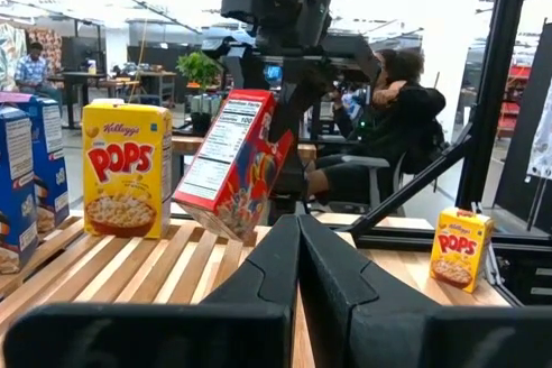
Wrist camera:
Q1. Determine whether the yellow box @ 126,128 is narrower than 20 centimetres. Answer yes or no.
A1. yes

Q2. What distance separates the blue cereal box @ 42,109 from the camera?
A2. 31.8 centimetres

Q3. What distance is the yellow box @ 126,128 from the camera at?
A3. 31.5 centimetres

